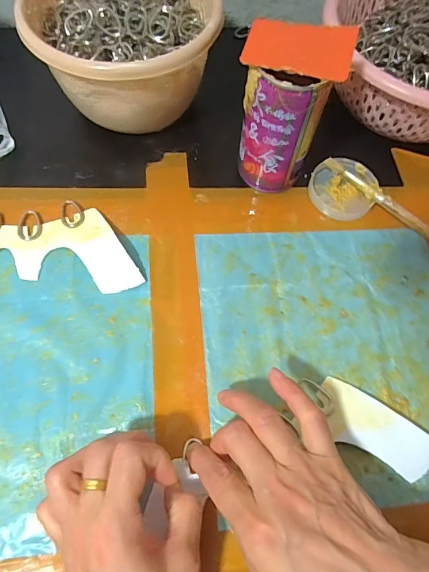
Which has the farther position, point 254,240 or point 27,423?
point 254,240

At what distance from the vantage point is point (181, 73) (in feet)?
1.123

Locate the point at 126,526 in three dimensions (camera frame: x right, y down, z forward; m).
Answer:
(-0.048, 0.131, 0.210)

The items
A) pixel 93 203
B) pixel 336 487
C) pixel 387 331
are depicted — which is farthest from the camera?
pixel 93 203

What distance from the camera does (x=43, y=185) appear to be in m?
0.383

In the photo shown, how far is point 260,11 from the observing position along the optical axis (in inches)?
19.02

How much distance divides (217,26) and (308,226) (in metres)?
0.194

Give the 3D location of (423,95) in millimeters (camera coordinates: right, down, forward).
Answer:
(185, -169, 342)

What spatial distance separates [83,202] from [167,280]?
0.384ft

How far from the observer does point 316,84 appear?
11.13 inches

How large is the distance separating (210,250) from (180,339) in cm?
8.8

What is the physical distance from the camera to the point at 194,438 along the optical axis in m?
0.288

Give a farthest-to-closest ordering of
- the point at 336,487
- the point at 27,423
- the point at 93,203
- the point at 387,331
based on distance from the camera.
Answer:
the point at 93,203
the point at 387,331
the point at 27,423
the point at 336,487

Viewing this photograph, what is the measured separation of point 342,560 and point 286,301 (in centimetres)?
19.1

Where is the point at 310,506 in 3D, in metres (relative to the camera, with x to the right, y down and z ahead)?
(0.053, 0.121, 0.213)

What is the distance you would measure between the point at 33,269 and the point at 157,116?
187 mm

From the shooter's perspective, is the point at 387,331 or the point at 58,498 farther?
the point at 387,331

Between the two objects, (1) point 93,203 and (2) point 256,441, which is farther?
(1) point 93,203

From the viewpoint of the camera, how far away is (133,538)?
0.210 metres

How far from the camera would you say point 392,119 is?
38.5 centimetres

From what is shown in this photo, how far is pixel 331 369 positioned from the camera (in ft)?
1.048

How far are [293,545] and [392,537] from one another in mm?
55

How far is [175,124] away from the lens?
0.416m
